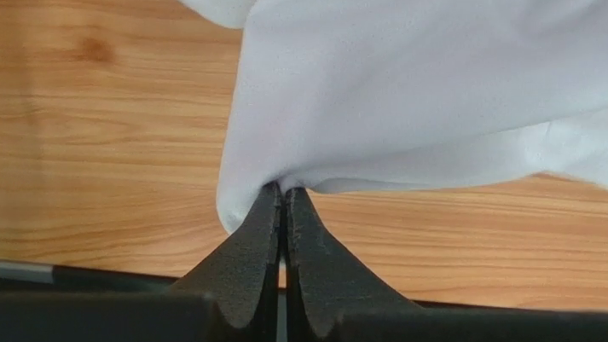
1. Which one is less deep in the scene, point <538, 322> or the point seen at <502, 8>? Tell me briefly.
Looks like point <538, 322>.
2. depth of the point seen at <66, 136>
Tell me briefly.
24.4cm from the camera.
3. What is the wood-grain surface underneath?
The white fabric.
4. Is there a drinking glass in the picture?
No, there isn't.
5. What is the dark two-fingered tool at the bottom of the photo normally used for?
It is used for grasping and moving objects.
